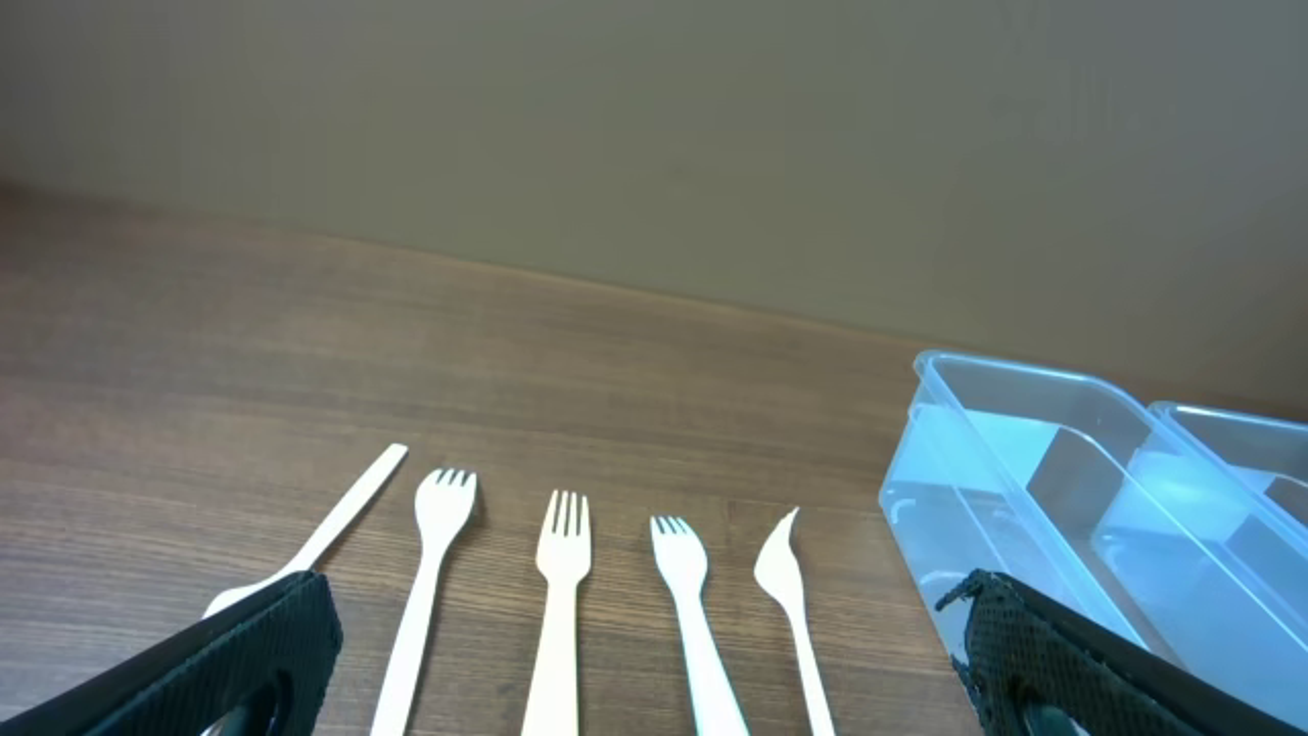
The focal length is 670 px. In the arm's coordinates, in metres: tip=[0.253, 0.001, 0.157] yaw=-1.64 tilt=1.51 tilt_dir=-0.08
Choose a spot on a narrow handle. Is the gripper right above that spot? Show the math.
Narrow handle: pixel (556, 698)
Where the gripper would land: below the image
Gap right in the image: about -0.006 m
Gap up in the image: about 0.096 m
Image right, in the arm's axes = (cos(yaw), sin(yaw)) = (cos(-1.64), sin(-1.64)) = (-0.069, -0.998)
Image up, in the arm's axes = (-sin(yaw), cos(yaw)) = (0.998, -0.069)
Move = gap right * image right + gap up * image up = -0.006 * (-0.069, -0.998) + 0.096 * (0.998, -0.069) = (0.096, -0.001) m
Goal = tip + move = (0.253, 0.001) + (0.096, -0.001) = (0.349, 0.000) m
Distance to move = sqrt(0.096^2 + (-0.001)^2) = 0.096 m
Lined up (within 0.02 m)? 0.096 >= 0.02, so no
